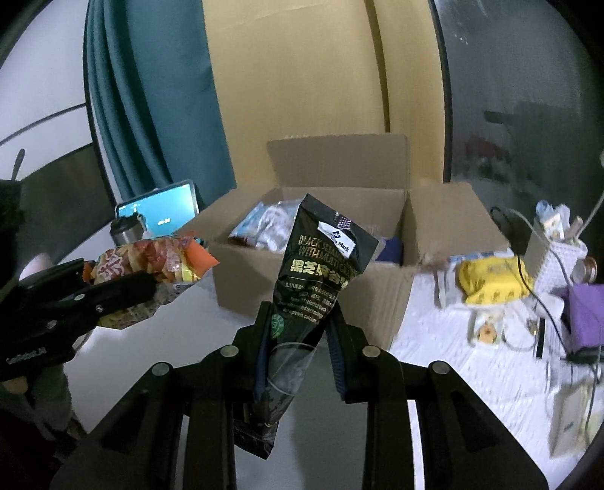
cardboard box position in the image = (378, 294)
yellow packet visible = Y
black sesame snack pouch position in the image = (321, 271)
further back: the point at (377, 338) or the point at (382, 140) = the point at (382, 140)
